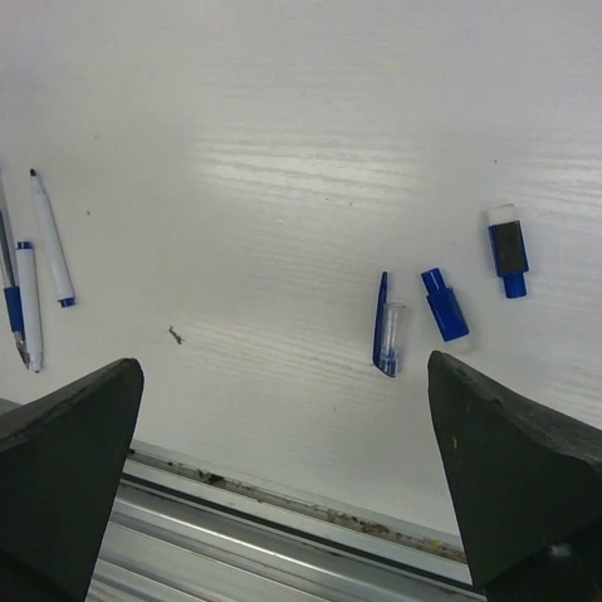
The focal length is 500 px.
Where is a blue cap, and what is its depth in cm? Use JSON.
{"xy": [441, 299], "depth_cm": 22.3}
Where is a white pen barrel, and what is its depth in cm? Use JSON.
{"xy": [25, 255], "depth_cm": 31.2}
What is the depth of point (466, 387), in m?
0.114
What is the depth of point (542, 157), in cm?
21.3
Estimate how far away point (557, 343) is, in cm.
21.9
